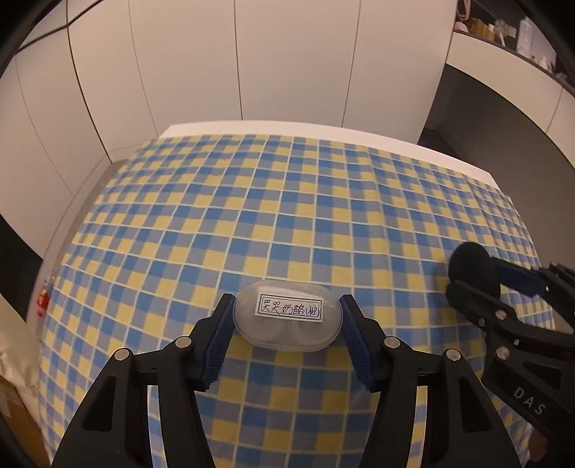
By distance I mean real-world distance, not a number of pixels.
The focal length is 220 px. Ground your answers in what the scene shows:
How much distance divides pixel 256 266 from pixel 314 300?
0.051 m

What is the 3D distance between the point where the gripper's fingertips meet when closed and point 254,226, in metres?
0.063

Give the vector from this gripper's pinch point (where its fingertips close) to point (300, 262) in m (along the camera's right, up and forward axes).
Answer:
(0.010, 0.022, 0.019)

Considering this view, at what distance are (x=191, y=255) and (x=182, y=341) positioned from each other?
87mm

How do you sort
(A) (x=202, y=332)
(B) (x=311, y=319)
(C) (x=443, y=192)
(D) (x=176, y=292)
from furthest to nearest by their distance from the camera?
1. (C) (x=443, y=192)
2. (D) (x=176, y=292)
3. (B) (x=311, y=319)
4. (A) (x=202, y=332)

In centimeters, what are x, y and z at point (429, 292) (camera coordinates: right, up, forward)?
(10.7, -3.6, 13.7)

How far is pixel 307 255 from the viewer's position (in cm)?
15.3

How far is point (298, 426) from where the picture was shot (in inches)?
3.61

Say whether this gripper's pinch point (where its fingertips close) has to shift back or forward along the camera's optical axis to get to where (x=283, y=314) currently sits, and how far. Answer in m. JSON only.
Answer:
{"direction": "back", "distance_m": 0.026}

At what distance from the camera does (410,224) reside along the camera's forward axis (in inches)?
6.77

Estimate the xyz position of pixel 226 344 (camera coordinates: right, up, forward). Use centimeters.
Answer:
(-2.7, -4.6, 9.1)

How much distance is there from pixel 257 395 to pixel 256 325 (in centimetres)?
4.4

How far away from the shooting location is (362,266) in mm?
149

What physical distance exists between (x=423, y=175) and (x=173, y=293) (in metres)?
0.275

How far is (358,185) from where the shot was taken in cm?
19.5

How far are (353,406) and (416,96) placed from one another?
3.782ft

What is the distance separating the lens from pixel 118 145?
0.925 m

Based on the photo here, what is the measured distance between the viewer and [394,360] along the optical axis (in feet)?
0.204

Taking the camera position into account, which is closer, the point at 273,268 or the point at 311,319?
the point at 311,319

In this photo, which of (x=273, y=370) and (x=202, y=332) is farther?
(x=273, y=370)

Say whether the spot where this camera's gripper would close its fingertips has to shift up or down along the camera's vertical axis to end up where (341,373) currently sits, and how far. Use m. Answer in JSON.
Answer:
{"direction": "down", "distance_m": 0.040}

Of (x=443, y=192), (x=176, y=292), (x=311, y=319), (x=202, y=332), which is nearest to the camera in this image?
(x=202, y=332)

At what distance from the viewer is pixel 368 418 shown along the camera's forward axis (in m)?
0.092

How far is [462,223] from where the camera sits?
176mm

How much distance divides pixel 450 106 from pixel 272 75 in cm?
144.2

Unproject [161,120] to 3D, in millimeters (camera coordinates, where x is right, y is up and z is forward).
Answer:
(-624, 619, 851)
